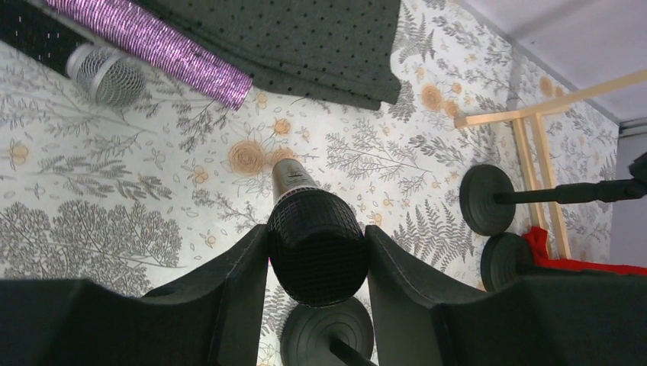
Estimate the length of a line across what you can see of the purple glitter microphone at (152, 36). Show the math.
Real size: about 4.0 cm
Edges: (140, 58), (161, 21)
Size in the image = sqrt((161 - 140)^2 + (58 - 21)^2) = 43 px
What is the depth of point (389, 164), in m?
0.436
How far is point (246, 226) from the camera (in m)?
0.349
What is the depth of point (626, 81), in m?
0.410
